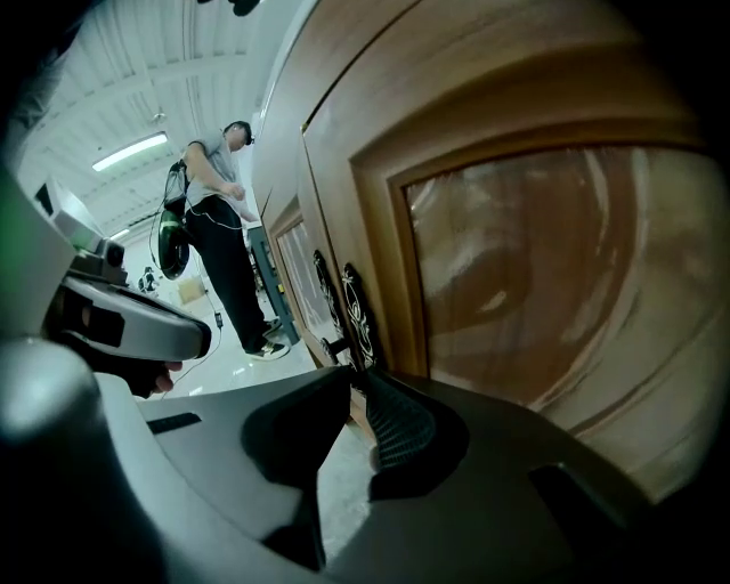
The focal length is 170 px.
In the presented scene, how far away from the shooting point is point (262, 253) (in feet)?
2.969

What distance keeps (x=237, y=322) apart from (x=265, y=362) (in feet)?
1.030

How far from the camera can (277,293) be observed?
1.003m

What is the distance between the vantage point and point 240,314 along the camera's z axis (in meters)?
0.959

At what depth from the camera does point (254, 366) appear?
0.921m

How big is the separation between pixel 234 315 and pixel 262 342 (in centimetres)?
25.6

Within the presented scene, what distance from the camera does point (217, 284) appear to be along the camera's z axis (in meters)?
0.840

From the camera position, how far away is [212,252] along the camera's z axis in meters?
0.768

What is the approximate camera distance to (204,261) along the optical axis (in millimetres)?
773

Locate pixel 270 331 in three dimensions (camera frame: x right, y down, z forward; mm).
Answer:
(-695, 348, 1194)

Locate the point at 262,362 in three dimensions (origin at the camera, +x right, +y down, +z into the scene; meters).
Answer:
(-0.634, 0.489, 0.954)

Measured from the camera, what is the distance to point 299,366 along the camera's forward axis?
2.919 ft
